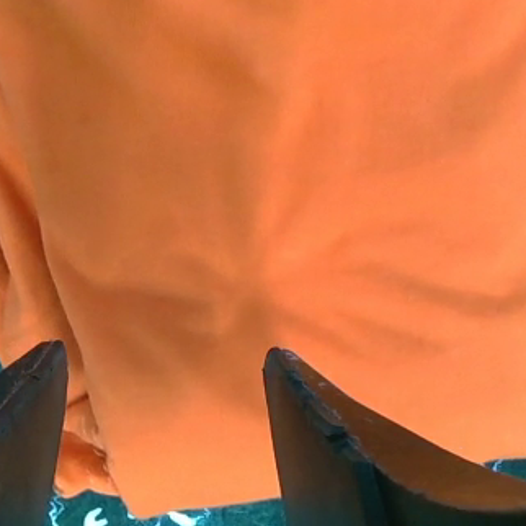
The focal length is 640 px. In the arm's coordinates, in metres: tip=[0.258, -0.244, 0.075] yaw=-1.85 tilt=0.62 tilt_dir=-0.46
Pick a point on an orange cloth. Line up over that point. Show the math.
Orange cloth: pixel (355, 131)
Going straight down, the gripper lands at: (156, 338)
Gap right in the image ~ 0.051 m
Gap up in the image ~ 0.054 m
Image right, in the arm's axes = (cos(yaw), sin(yaw)) = (cos(-1.85), sin(-1.85)) = (-0.276, -0.961)
Image up, in the arm's axes = (-sin(yaw), cos(yaw)) = (0.961, -0.276)
Move = gap right * image right + gap up * image up = 0.051 * (-0.276, -0.961) + 0.054 * (0.961, -0.276) = (0.038, -0.064) m
New position = tip + move = (0.258, -0.244) + (0.038, -0.064) = (0.296, -0.308) m
Length of the move = sqrt(0.038**2 + (-0.064)**2) = 0.074 m
Lined up before moving (within 0.02 m)? 0.074 >= 0.02, so no
